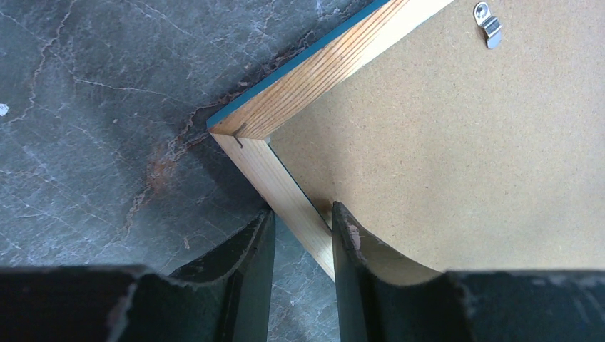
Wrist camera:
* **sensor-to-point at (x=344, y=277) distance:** 0.090 m
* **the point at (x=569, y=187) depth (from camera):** 0.201 m
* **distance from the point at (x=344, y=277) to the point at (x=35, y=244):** 0.128 m
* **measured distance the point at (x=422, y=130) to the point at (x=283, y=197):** 0.075 m
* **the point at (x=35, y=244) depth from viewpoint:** 0.125 m
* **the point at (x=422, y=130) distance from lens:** 0.151 m
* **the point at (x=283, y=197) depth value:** 0.140 m
